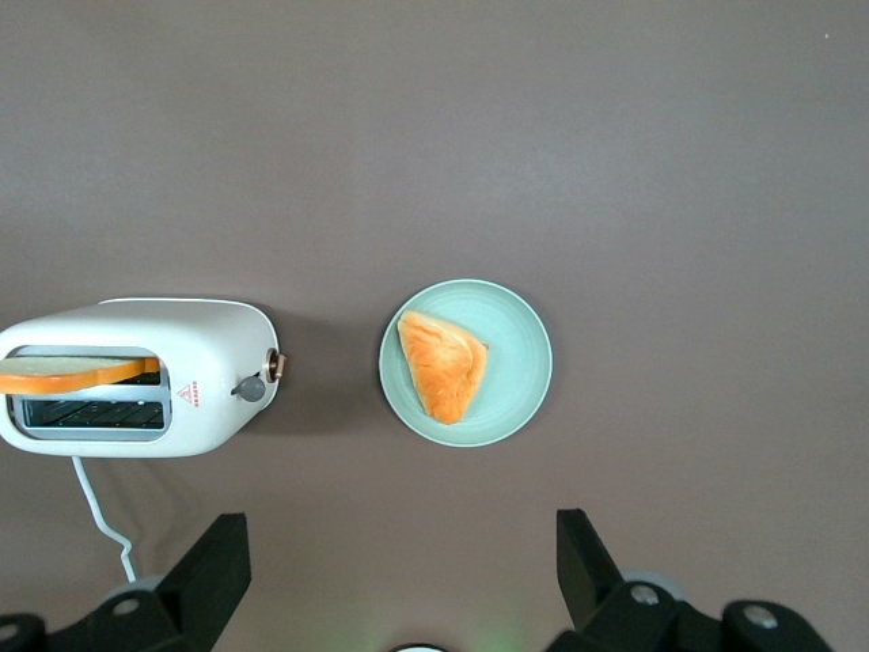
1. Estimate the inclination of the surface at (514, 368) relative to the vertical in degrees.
86
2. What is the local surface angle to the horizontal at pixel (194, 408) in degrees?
2
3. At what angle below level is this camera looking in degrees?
81
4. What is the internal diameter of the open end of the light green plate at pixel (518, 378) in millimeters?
177
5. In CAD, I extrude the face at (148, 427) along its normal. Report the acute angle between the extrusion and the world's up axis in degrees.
34
